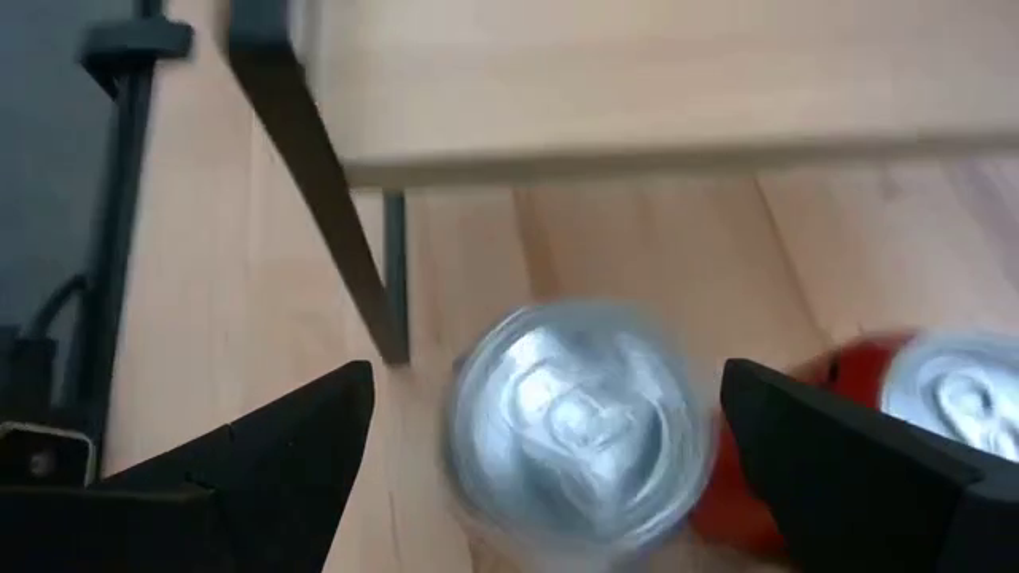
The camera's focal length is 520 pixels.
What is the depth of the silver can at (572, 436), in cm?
11.2
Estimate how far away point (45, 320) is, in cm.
22.1
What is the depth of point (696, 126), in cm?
12.1
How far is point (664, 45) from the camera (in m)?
0.131
